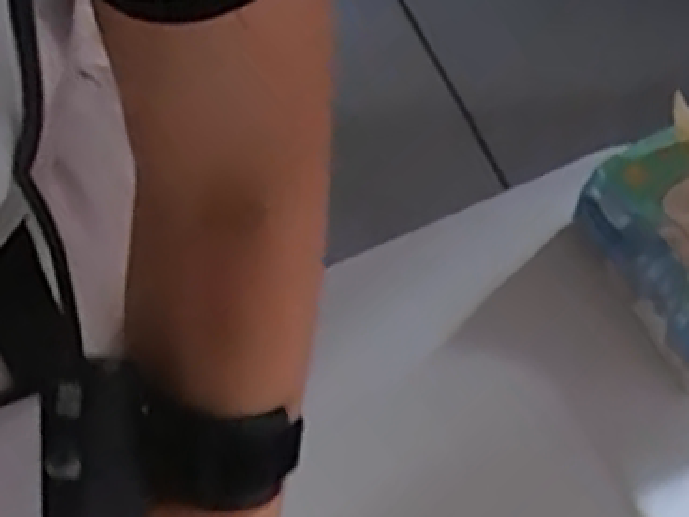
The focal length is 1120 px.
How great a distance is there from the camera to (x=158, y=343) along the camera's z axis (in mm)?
420

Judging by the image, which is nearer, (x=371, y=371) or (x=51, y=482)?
(x=51, y=482)

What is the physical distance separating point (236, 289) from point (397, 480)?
0.278 meters

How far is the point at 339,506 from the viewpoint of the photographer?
65.5cm

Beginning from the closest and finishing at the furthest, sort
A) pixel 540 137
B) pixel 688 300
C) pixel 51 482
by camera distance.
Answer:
1. pixel 51 482
2. pixel 688 300
3. pixel 540 137

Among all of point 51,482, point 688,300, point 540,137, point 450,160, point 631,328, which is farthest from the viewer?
point 540,137

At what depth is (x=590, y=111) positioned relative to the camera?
201.2 centimetres

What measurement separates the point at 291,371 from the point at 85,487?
0.270 ft

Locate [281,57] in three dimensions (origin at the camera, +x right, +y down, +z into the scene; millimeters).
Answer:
(-20, -65, 361)

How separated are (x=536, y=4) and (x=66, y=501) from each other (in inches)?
69.14

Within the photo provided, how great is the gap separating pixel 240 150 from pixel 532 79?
1769mm

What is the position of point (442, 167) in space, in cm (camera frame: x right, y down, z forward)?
(13.9, -12.8, 156.9)

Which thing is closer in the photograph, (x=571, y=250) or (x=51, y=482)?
(x=51, y=482)

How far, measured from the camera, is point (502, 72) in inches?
82.91

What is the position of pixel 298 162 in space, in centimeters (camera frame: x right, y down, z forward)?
(-1.6, -3.3, 38.6)

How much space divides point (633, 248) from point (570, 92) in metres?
1.547

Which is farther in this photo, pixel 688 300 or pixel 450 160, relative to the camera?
pixel 450 160

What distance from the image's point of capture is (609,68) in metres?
1.965

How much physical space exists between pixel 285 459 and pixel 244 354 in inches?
2.10

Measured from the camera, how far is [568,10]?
1.978m

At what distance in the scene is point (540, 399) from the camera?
58.3 centimetres

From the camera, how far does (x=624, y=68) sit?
1.938m

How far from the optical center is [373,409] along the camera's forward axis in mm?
647
